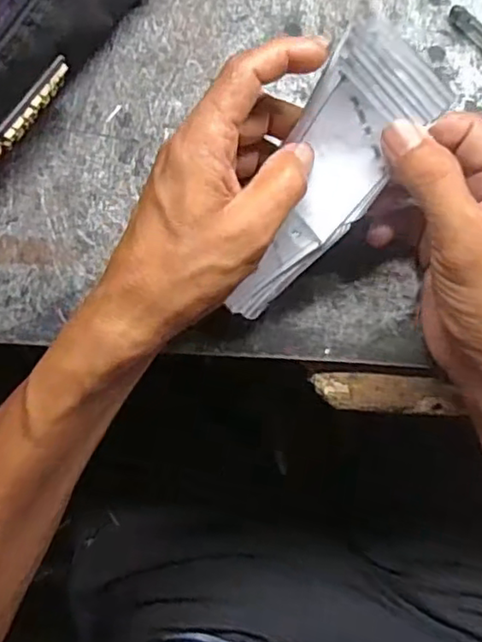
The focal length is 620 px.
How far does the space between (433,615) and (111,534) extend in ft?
0.854

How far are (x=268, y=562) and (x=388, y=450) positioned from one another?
5.33 inches

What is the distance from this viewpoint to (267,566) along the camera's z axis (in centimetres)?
53.8

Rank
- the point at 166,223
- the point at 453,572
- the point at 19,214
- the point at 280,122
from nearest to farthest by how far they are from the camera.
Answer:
the point at 166,223
the point at 280,122
the point at 19,214
the point at 453,572

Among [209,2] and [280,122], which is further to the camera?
[209,2]

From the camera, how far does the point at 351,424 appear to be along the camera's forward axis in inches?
21.73

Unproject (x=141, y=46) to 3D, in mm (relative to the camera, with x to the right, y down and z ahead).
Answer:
(-61, -168, 360)

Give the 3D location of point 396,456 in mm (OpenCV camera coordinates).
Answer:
(129, 109, 537)

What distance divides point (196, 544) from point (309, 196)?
35.7cm

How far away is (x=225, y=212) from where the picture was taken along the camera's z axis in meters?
0.255

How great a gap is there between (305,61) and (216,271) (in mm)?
99

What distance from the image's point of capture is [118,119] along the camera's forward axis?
1.165ft

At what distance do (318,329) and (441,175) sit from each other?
114 millimetres

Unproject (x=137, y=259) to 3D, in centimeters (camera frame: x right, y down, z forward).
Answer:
(-4.3, -2.6, 25.3)

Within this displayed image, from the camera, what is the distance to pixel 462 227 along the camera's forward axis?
0.820 feet

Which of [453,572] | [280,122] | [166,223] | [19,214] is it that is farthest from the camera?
[453,572]

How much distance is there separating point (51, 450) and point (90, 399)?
0.102ft

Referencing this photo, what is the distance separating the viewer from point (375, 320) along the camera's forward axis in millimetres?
337

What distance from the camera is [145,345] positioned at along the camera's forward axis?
10.43 inches

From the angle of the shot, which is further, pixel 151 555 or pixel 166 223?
pixel 151 555

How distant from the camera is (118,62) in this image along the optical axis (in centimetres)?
35.8

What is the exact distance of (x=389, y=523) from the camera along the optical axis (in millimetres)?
528

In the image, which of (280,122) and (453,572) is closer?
(280,122)
